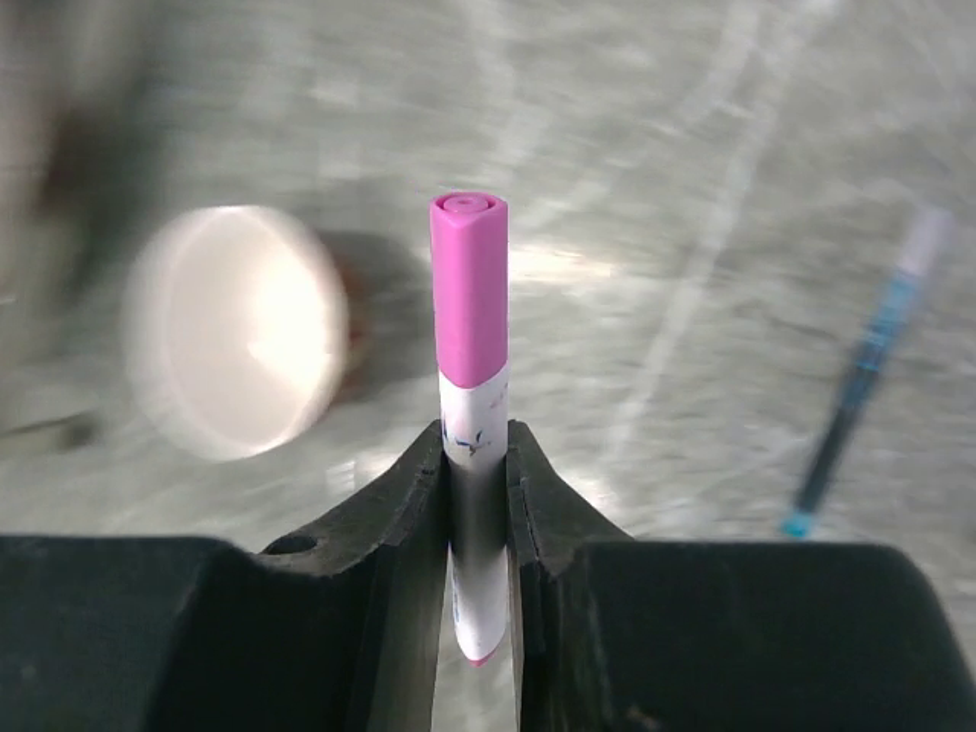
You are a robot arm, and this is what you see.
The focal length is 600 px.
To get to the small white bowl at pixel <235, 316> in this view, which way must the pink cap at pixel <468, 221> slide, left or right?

Left

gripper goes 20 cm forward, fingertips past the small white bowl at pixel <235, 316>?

Yes

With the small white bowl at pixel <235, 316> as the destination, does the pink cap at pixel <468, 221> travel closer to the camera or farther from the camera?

Farther

